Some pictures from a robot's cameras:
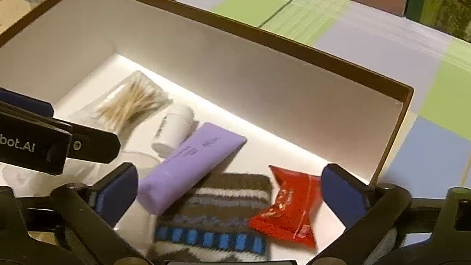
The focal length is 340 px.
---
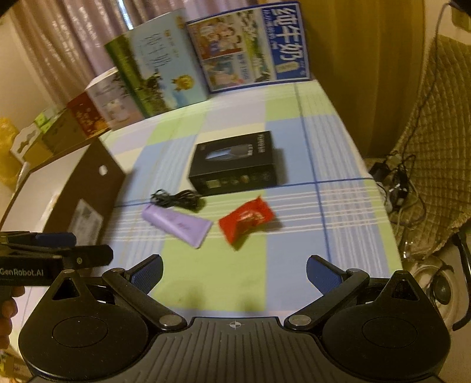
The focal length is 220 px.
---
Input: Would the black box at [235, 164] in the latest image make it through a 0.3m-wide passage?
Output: yes
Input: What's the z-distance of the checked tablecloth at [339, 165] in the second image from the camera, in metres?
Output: It's about 0.313m away.
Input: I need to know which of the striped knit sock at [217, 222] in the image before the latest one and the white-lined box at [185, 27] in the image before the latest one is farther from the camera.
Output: The white-lined box lies farther out.
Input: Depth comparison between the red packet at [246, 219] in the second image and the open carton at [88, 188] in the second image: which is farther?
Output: The open carton, by depth.
